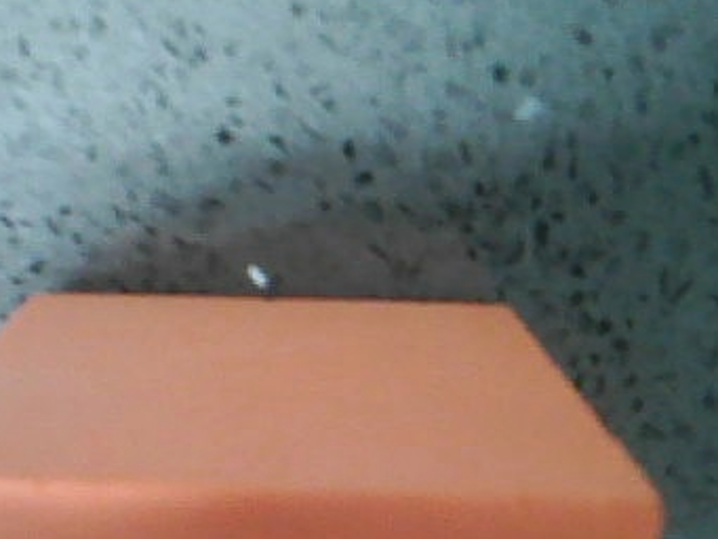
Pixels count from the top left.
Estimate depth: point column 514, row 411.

95 millimeters

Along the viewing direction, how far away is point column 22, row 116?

132 millimeters

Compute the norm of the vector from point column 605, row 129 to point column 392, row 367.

49 millimeters

